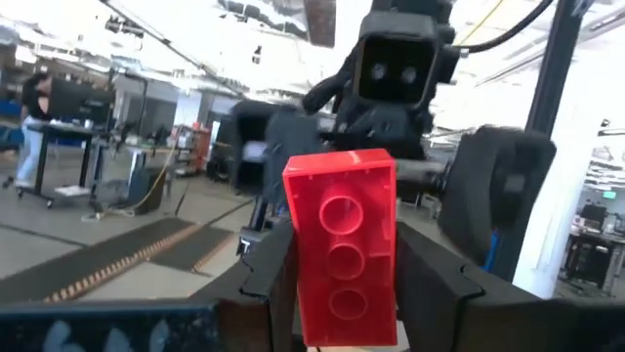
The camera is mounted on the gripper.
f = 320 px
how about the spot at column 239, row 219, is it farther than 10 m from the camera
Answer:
no
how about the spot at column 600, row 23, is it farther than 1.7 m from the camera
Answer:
yes
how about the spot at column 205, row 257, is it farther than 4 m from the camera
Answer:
no
